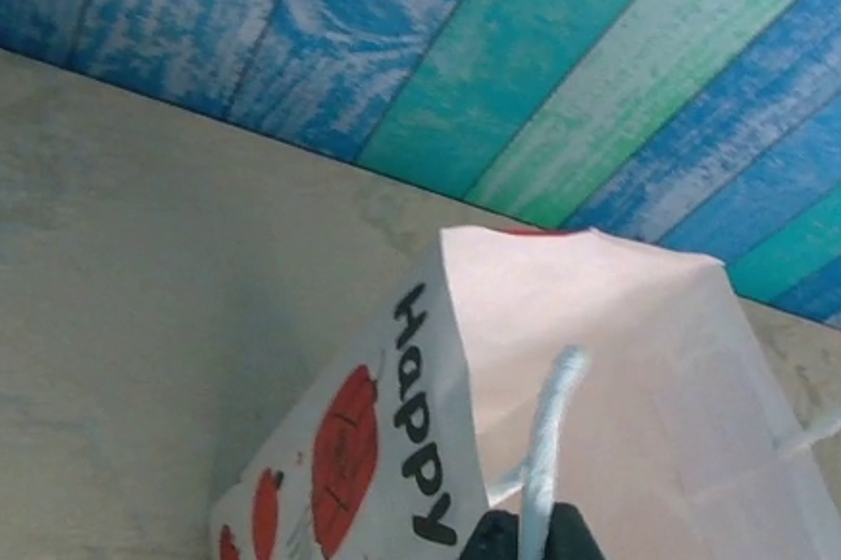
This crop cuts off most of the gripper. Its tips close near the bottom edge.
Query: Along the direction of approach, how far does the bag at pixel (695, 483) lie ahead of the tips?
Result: 5.3 in
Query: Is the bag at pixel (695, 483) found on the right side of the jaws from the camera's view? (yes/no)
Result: Yes
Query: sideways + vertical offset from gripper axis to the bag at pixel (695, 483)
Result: 2.3 in right / 4.3 in down
